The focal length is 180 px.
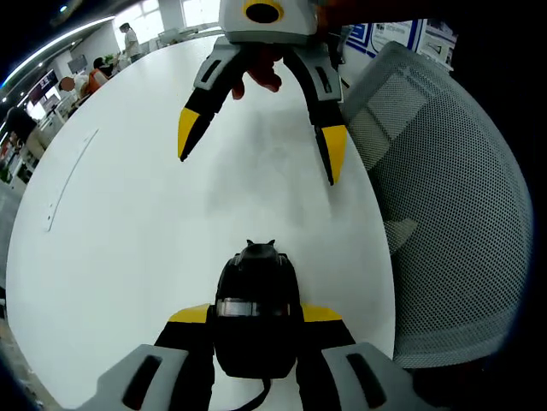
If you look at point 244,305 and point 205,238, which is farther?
point 205,238

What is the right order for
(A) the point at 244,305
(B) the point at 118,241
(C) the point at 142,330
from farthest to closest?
1. (B) the point at 118,241
2. (C) the point at 142,330
3. (A) the point at 244,305

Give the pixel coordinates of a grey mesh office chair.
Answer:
(444, 214)

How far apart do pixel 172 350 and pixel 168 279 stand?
5.01 inches

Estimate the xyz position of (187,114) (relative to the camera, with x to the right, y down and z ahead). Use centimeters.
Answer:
(-7.2, -9.6, 14.0)

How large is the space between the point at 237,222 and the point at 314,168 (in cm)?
11.7

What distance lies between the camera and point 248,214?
7.49 inches

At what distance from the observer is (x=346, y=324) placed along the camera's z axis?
0.141 meters

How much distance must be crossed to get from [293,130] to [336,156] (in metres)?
0.140

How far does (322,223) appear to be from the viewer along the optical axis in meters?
0.185

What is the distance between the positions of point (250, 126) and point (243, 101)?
8.6 centimetres

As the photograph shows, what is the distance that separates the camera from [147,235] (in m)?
0.182

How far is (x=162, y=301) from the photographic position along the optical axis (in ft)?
0.496

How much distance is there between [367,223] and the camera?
184 millimetres

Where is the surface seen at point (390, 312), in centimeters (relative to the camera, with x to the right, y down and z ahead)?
(13.6, 10.3, 14.1)

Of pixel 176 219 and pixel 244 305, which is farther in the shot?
pixel 176 219

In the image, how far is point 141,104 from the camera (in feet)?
1.094

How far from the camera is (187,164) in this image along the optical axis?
22.2cm
